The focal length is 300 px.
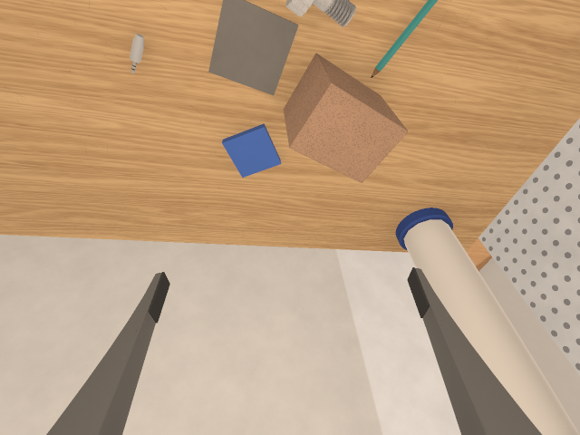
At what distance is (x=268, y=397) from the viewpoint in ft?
1.434

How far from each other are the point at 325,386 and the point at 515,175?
43.3 cm

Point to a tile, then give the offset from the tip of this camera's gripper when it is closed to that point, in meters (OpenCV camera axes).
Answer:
[251, 45], offset (-0.039, -0.199, 0.179)

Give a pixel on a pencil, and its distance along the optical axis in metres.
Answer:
(404, 36), 0.305 metres

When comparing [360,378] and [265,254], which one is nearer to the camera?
[360,378]

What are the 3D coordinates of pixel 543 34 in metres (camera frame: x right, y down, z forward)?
(0.273, -0.197, 0.322)

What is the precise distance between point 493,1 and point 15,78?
49.1 centimetres

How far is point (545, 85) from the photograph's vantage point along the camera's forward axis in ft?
1.185

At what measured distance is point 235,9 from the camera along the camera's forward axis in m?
0.283

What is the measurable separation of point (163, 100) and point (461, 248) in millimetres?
445

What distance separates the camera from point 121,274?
546 millimetres

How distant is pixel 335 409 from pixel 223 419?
16.1cm

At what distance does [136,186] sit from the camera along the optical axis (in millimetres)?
412

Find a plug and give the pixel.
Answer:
[137,51]

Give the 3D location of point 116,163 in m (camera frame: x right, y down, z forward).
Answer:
(-0.224, -0.070, 0.386)

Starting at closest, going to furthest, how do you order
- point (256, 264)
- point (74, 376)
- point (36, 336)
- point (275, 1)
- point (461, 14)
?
1. point (275, 1)
2. point (461, 14)
3. point (74, 376)
4. point (36, 336)
5. point (256, 264)

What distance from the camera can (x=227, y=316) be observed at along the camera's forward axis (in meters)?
0.518

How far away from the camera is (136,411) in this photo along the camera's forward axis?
400mm

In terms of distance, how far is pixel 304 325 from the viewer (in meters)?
0.528

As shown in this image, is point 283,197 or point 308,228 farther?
point 308,228

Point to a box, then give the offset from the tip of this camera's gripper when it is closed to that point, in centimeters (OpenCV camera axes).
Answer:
(340,120), offset (4.6, -11.3, 14.9)
